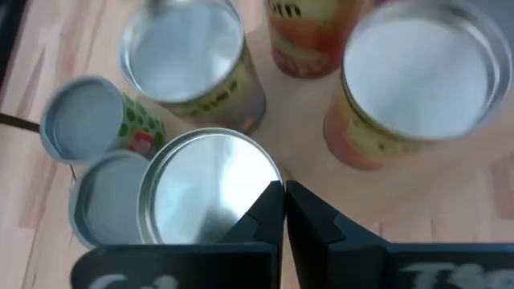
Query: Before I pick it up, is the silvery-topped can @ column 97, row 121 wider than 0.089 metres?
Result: no
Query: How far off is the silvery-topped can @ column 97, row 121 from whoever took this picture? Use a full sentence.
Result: The camera sees the silvery-topped can @ column 97, row 121 at a depth of 0.181 metres.
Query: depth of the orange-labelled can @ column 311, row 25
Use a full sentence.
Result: From the lens, the orange-labelled can @ column 311, row 25 is about 0.151 metres away.
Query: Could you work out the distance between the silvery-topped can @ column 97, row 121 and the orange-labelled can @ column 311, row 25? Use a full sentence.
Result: Taking depth into account, the silvery-topped can @ column 97, row 121 and the orange-labelled can @ column 311, row 25 are 0.156 metres apart.
